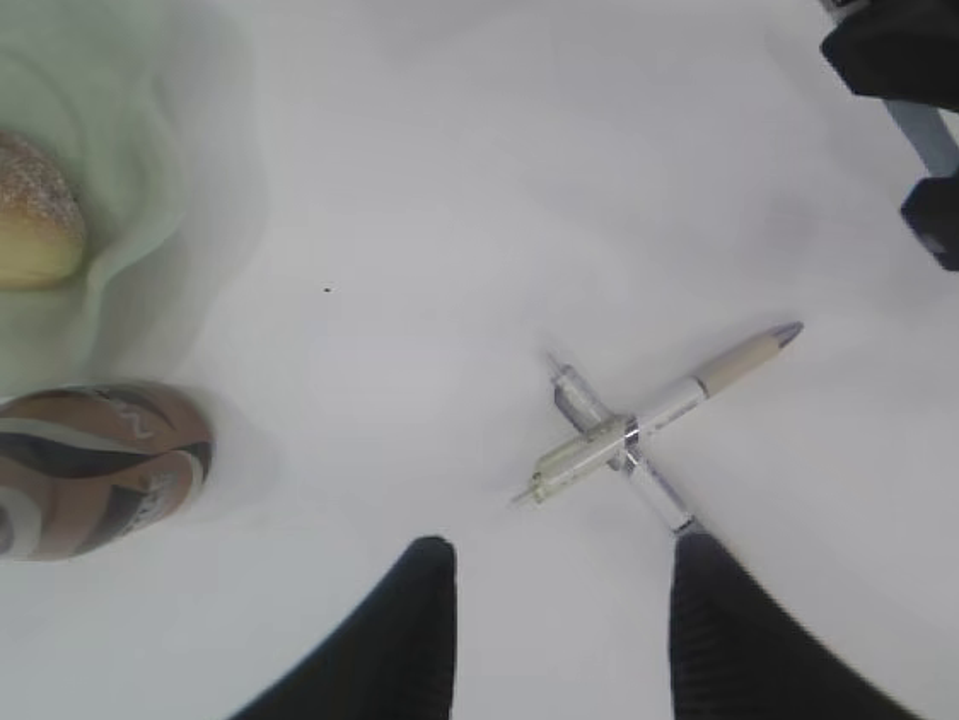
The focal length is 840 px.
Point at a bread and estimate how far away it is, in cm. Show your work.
Position in the image: (43, 236)
Opposite edges: (42, 154), (42, 287)
Apparent span = 287 − 154 = 133 px
Actual span ≈ 5.3 cm
Depth = focal length × actual span / apparent span = 840 × 5.3 / 133 = 33.5 cm
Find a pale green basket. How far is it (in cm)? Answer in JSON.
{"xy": [77, 52], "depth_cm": 34.6}
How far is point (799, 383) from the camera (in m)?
0.366
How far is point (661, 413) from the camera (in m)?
0.349
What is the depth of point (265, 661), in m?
0.361
